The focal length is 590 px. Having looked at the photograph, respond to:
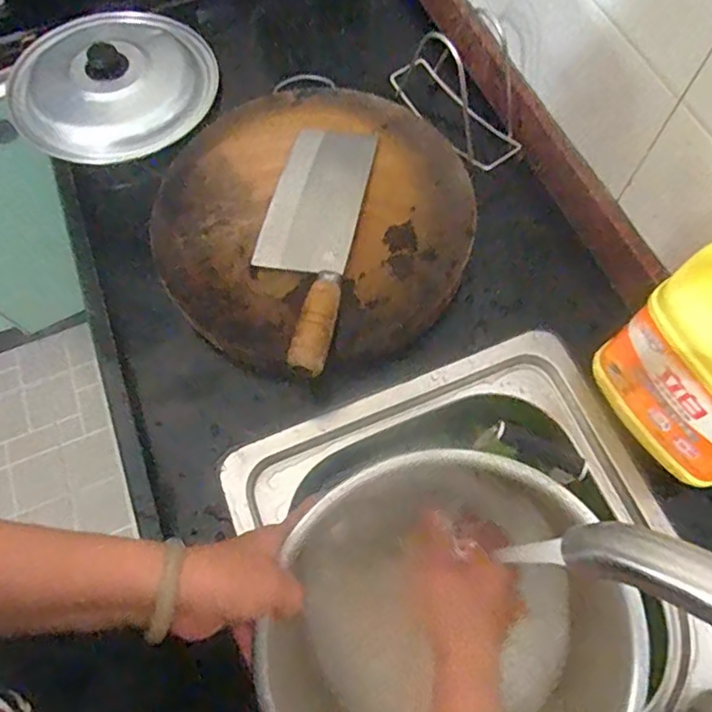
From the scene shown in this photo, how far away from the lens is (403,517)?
0.541 m

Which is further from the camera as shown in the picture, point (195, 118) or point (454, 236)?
point (195, 118)

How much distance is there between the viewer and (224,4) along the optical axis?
89.2 centimetres

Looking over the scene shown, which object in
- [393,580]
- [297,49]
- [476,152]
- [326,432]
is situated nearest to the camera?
[393,580]

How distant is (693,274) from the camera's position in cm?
41.5

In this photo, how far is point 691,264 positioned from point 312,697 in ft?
1.490

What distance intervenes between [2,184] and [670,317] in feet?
3.571

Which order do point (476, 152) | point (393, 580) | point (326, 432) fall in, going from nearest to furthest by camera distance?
point (393, 580) < point (326, 432) < point (476, 152)

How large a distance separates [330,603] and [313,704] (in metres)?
0.078

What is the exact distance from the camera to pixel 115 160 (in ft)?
2.369

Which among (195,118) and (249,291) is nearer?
(249,291)

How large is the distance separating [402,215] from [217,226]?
0.653 feet

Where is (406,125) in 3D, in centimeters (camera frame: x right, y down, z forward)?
(5.9, -26.8, 67.3)

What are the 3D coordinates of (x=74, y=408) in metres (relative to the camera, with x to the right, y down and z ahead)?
(-0.678, 0.125, 1.416)

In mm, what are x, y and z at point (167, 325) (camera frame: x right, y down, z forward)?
(-196, -32, 607)

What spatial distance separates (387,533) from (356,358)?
168 mm

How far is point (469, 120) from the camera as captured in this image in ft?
2.044

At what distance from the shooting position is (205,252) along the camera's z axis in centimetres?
61.6

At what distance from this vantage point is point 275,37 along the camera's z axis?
93.5 cm

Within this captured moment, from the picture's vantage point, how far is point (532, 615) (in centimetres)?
52.1

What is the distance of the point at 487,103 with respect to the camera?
2.196ft

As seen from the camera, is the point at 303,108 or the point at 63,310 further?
the point at 63,310

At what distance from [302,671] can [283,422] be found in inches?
8.57
